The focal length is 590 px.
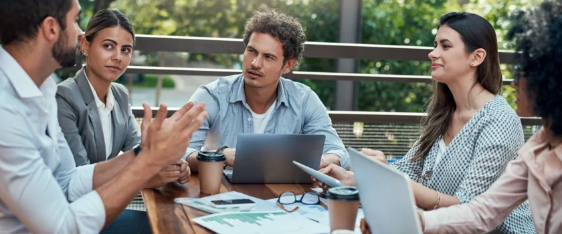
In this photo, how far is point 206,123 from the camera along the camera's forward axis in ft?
7.88

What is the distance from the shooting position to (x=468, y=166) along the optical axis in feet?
6.26

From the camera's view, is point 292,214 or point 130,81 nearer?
point 292,214

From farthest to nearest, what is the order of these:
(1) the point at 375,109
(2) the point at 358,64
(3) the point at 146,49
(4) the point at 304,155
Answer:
(1) the point at 375,109 > (2) the point at 358,64 > (3) the point at 146,49 > (4) the point at 304,155

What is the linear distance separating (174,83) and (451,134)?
11.7 m

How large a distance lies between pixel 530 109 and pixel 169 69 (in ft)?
7.64

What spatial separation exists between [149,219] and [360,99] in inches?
199

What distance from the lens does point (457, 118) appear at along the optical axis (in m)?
2.17

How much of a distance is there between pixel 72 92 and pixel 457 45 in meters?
1.41

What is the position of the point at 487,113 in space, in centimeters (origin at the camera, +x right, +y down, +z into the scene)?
(66, -1, 189)

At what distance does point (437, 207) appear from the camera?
5.65 feet

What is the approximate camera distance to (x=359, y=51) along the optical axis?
3.57m

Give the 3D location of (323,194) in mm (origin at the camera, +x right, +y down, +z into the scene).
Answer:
(129, 234, 1797)

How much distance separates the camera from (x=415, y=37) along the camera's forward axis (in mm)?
6461

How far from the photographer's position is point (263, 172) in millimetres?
1930

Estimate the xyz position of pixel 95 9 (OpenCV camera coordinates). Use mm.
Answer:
(-2003, -1158, 6395)

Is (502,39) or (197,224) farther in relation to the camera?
(502,39)

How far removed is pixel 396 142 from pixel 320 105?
1.34 metres

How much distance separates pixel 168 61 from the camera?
30.2 ft

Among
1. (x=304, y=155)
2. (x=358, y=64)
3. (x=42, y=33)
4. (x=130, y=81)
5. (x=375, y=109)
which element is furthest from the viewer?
(x=130, y=81)

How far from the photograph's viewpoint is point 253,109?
2.53m

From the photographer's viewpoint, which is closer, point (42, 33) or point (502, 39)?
point (42, 33)

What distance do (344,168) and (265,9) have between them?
93cm
